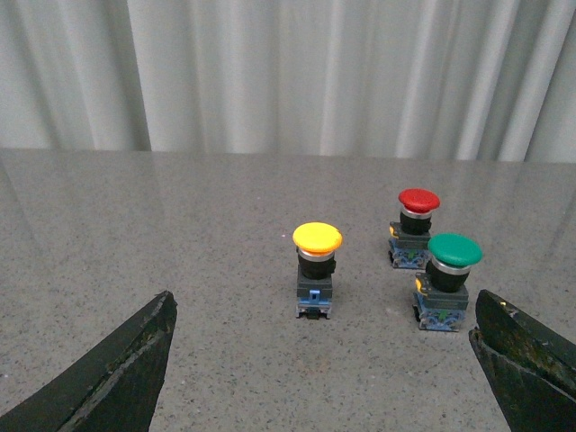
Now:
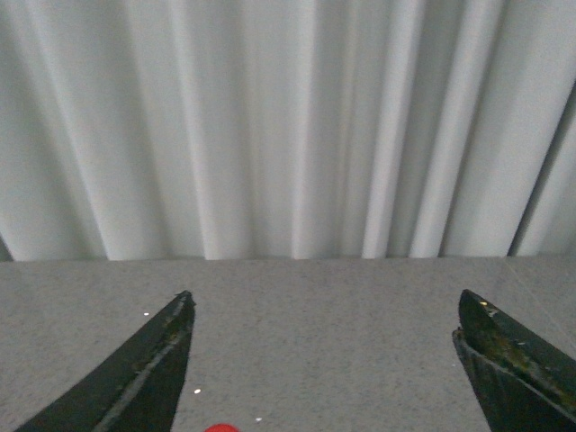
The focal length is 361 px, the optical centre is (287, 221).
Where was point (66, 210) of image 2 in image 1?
[201, 104]
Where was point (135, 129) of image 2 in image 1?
[278, 24]
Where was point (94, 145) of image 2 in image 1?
[246, 34]
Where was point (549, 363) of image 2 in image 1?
on the gripper
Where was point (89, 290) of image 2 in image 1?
[227, 165]
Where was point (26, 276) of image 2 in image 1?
[168, 157]
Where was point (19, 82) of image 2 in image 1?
out of view
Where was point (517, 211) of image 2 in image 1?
out of view
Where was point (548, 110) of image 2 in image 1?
out of view
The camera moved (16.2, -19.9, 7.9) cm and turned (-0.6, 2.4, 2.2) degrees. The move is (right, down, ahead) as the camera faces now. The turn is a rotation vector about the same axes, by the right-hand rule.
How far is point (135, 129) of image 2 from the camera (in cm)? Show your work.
In image 1: (278, 24)
Lens distortion: small
Without the rotation = (278, 24) rotated by (0.6, -2.4, -2.2) degrees = (255, 19)
Shift in x = 255 - 135 = 120 px
Pixels from centre = 255 - 287 = -32 px
Depth = (focal length · move right - pixels from centre · move ahead) / shift = (361 · 16.2 - (-32) · 7.9) / 120 = (5848.2 - (-252.8)) / 120 = 6101 / 120 = 50.8 cm
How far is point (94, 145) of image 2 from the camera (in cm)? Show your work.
In image 1: (246, 34)
Lens distortion: small
Without the rotation = (246, 34) rotated by (0.6, -2.4, -2.2) degrees = (223, 30)
Shift in x = 223 - 94 = 129 px
Pixels from centre = 223 - 287 = -64 px
Depth = (focal length · move right - pixels from centre · move ahead) / shift = (361 · 16.2 - (-64) · 7.9) / 129 = (5848.2 - (-505.6)) / 129 = 6353.8 / 129 = 49.3 cm
